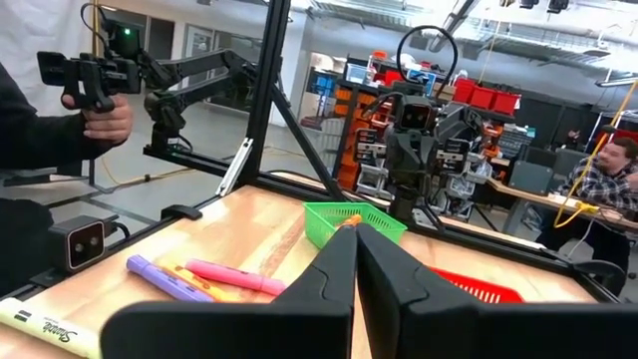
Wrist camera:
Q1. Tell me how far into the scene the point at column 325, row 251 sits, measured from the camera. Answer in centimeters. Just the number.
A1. 8.1

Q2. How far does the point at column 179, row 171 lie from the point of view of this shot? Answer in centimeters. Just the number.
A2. 301.8

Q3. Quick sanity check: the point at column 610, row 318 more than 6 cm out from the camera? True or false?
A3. false

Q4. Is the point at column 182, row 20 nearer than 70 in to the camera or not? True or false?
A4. false

